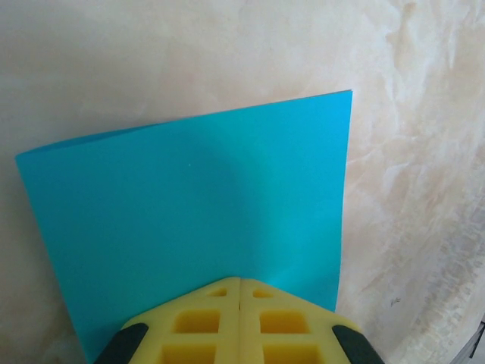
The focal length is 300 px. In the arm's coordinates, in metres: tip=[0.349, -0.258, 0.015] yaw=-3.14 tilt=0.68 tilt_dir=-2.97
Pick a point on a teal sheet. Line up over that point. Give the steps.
Teal sheet: at (198, 206)
Spot straight below the gripper: (239, 292)
Error right in the picture: about -0.013 m
Error up in the picture: about 0.034 m
Picture right, in the arm's axes = (cos(yaw), sin(yaw)) = (cos(-3.14), sin(-3.14)) = (-1.000, -0.002)
Picture up, in the arm's axes = (-sin(yaw), cos(yaw)) = (0.002, -1.000)
Move = error right * picture right + error up * picture up = -0.013 * (-1.000, -0.002) + 0.034 * (0.002, -1.000) = (0.013, -0.034) m
Goal = tip + move = (0.349, -0.258) + (0.013, -0.034) = (0.362, -0.292) m
Length of the move = sqrt(0.013^2 + (-0.034)^2) = 0.036 m
Lined up already (within 0.02 m)? 0.036 >= 0.02, so no
